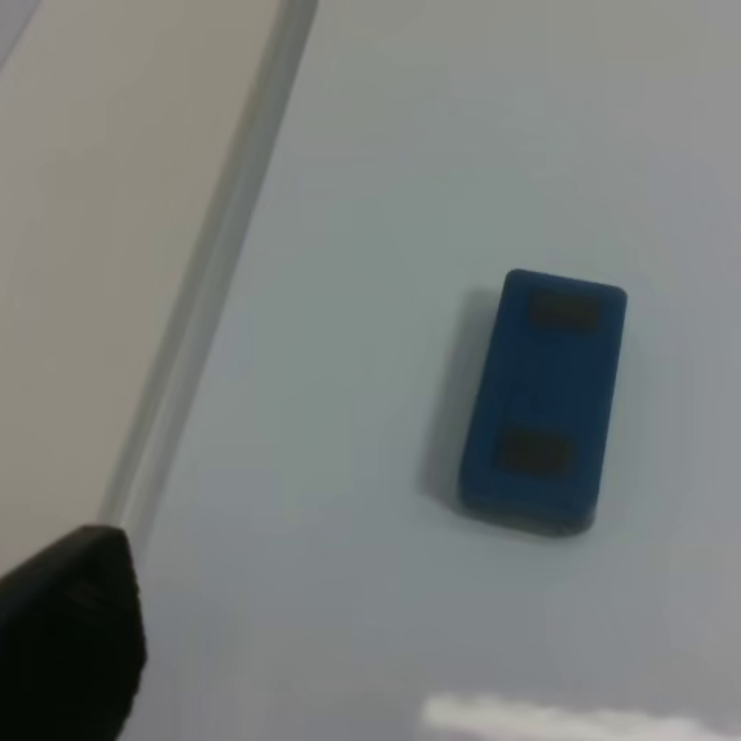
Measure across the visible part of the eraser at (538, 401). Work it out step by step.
Real span ≈ 5.1 cm
Endpoints: (477, 391), (611, 415)
Apparent span = √((611 − 477)² + (415 − 391)²) = 136 px
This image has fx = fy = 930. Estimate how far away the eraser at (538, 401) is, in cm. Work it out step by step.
Depth = focal length × real span ÷ apparent span = 930 × 5.1 ÷ 136 = 34.9 cm
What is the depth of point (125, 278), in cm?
42.9
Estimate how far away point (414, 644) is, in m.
0.343
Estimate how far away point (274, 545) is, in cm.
36.2
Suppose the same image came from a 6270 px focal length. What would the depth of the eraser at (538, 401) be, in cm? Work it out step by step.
Depth = focal length × real span ÷ apparent span = 6270 × 5.1 ÷ 136 = 235.1 cm
